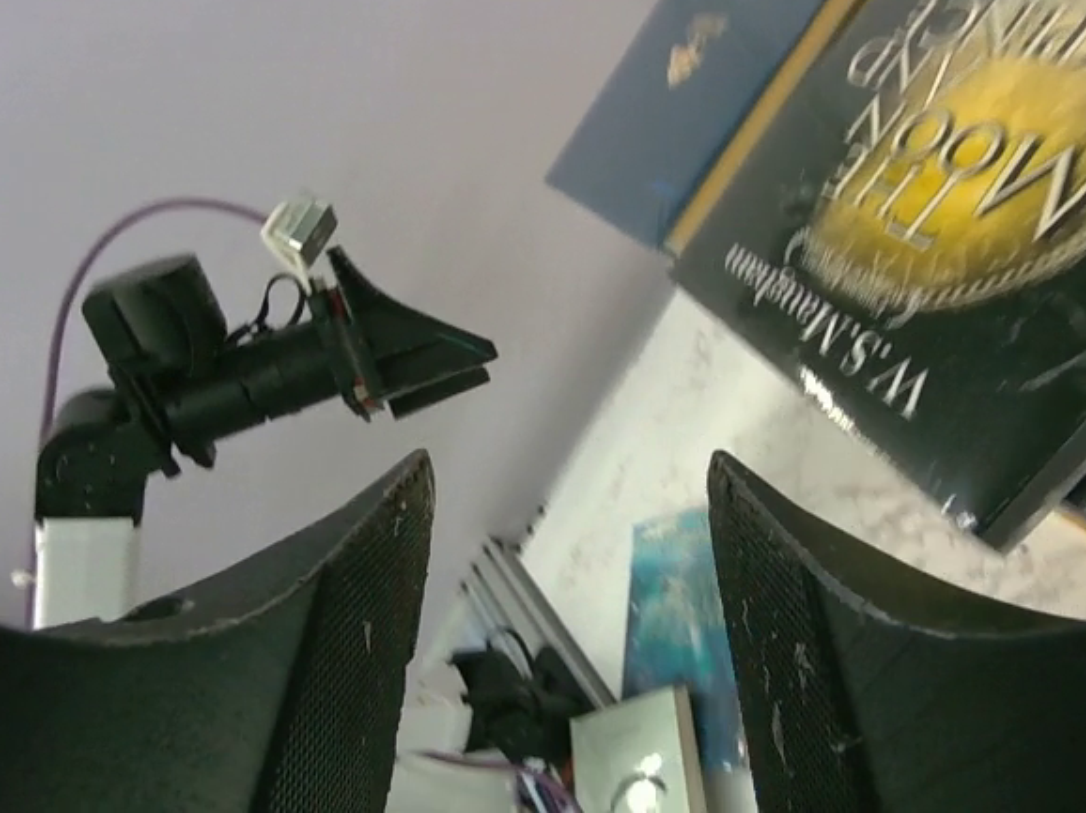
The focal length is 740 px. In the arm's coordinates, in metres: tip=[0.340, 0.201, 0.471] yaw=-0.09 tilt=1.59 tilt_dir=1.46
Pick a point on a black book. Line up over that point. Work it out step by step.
Black book: at (942, 231)
Where the gripper would land: (789, 574)
Gap right in the image ≈ 0.069 m
Gap up in the image ≈ 0.068 m
Image right, in the arm's axes = (cos(yaw), sin(yaw)) = (cos(-0.09), sin(-0.09)) = (0.996, -0.090)
Image up, in the arm's axes = (-sin(yaw), cos(yaw)) = (0.090, 0.996)
Move = gap right × image right + gap up × image up = 0.069 × (0.996, -0.090) + 0.068 × (0.090, 0.996) = (0.075, 0.062) m
Goal = tip + move = (0.340, 0.201) + (0.075, 0.062) = (0.415, 0.263) m
Distance to move = √(0.075² + 0.062²) = 0.097 m
Already lined up (within 0.02 m)? 0.097 ≥ 0.02, so no
